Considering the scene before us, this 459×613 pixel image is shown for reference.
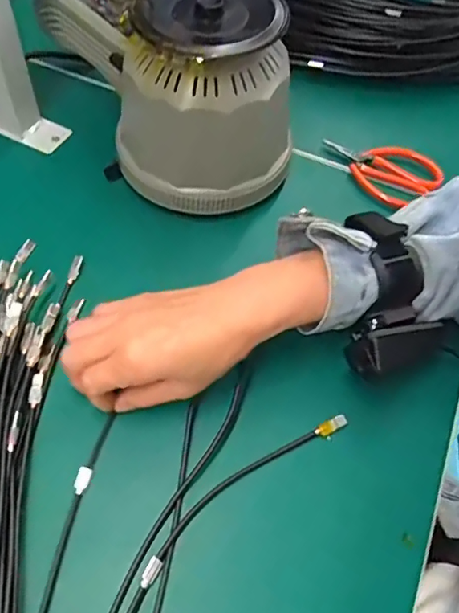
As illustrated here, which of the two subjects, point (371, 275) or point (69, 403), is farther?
point (69, 403)

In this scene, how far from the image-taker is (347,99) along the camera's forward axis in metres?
0.601

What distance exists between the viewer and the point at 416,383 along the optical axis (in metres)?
0.369

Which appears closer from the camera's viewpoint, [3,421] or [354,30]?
[3,421]

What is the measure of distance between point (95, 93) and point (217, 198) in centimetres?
20.3

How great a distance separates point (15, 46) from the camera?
0.433 metres

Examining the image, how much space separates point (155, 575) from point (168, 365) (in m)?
0.123

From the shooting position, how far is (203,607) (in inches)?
12.83

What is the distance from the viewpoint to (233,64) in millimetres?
365

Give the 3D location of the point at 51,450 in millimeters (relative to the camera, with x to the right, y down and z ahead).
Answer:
(-122, 98, 346)

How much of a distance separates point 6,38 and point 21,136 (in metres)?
0.093

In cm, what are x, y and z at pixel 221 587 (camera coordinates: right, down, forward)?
(-0.6, 18.0, 33.2)

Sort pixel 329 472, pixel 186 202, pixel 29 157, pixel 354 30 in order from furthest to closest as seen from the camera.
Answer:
pixel 354 30 → pixel 29 157 → pixel 186 202 → pixel 329 472

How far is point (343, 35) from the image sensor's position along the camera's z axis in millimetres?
556

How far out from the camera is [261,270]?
336 millimetres

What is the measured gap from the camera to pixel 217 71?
0.364 metres

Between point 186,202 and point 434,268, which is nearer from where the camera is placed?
point 434,268

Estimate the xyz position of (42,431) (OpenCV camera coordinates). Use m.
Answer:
(-0.129, 0.085, 0.347)

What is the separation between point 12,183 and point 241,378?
0.973ft

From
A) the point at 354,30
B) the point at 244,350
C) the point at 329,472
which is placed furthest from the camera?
the point at 354,30

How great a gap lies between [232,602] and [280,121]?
0.358 m

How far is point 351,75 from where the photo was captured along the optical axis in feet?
1.873
